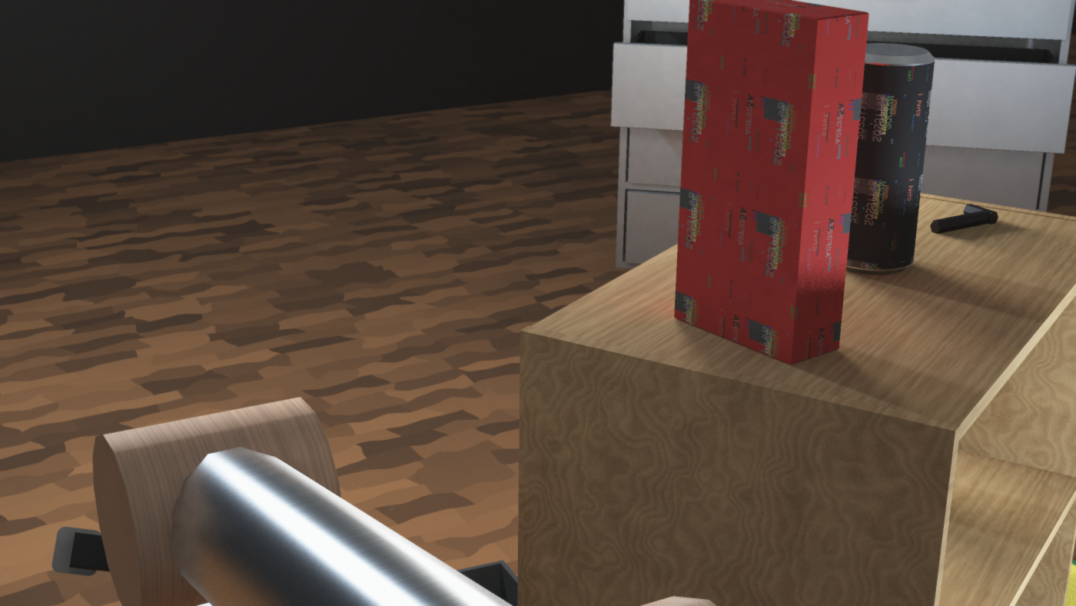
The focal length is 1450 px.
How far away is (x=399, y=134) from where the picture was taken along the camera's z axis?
3749 millimetres

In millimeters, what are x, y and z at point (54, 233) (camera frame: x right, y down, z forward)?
(-964, -139, 2895)

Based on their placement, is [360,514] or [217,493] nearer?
[360,514]

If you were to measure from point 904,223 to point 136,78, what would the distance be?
2.964 meters

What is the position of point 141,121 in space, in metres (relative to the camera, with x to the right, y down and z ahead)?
(-0.977, -0.448, 3.577)

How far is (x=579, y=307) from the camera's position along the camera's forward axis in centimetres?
82.6

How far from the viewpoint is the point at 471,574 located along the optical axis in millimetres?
1550

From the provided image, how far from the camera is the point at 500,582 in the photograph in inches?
61.75

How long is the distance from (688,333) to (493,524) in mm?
1038

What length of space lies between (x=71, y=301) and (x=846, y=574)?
204.2cm

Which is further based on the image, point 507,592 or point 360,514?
point 507,592

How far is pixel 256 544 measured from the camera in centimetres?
66.3

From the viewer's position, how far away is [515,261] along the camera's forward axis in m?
2.764

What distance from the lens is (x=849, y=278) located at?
0.882 m

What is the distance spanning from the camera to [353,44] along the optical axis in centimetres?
383.0

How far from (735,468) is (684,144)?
174 millimetres

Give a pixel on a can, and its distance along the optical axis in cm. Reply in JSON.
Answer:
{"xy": [889, 158], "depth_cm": 85.8}

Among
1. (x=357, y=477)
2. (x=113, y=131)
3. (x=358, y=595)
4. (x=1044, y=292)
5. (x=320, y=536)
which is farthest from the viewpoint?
(x=113, y=131)

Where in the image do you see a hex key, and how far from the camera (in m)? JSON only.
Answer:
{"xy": [964, 220], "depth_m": 0.980}
